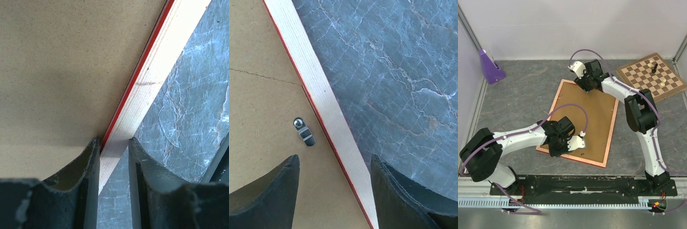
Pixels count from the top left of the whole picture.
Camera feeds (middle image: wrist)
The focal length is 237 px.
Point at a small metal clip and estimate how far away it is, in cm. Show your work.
Pixel: (304, 132)
Edges: (295, 118), (313, 145)
Size in pixels = sqrt((313 - 295)**2 + (145 - 118)**2) = 32 px
Physical size ~ 2.3 cm
Distance = focal length * physical size / size in pixels = 237 * 2.3 / 32 = 17.0 cm
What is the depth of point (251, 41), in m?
0.154
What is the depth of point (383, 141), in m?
0.199
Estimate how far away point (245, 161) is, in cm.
16.1
